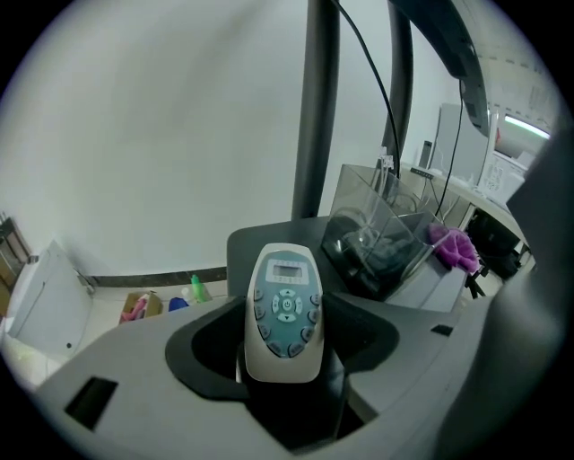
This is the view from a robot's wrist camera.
I'm trying to figure out how much farther back pixel (179, 251) is than pixel (397, 159). Any idea? [m]
0.392
I'm trying to figure out how much farther back pixel (285, 179) is than the remote control at (285, 302). Any idea? [m]
0.516
I'm trying to figure out how much farther back pixel (192, 219) is than pixel (307, 149). Any idea? [m]
0.380
Taking 0.07 m as the threshold, is pixel (324, 145) beyond it from the camera? Return a boolean.
True
Tell me how far it is between pixel (208, 270) and the remote control at (285, 302). [m]
0.831
How far away from the viewer does pixel (208, 270) sit? [m]
0.733
